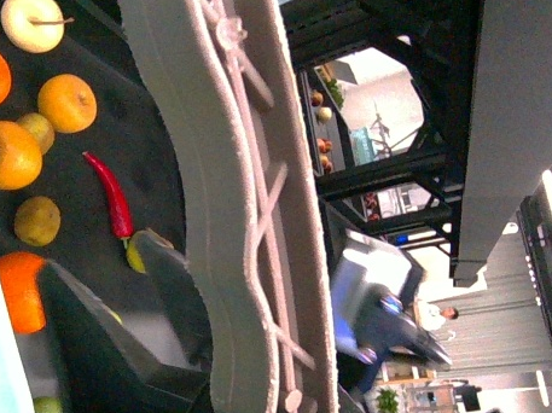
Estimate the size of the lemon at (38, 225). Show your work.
Physical size ≈ 6.1 cm
Opposite edges: (38, 197), (38, 245)
Apparent size = 245 - 197 = 48 px
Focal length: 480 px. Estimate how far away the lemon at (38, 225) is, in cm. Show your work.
Depth = focal length · physical size / apparent size = 480 · 6.1 / 48 = 61.0 cm
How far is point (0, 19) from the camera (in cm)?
66.3
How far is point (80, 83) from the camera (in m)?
0.690
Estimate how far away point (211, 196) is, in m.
0.062
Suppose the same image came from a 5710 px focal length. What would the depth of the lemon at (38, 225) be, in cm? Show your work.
Depth = focal length · physical size / apparent size = 5710 · 6.1 / 48 = 725.6 cm
